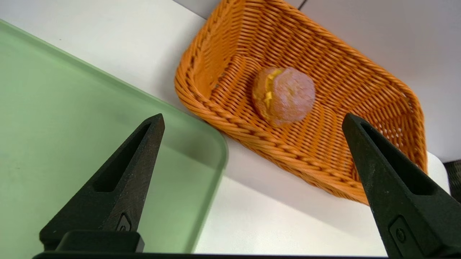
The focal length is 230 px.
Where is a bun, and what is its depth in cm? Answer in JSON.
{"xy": [284, 95], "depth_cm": 26.1}
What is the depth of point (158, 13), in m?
0.323
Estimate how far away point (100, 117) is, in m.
0.239
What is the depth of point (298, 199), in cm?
29.0
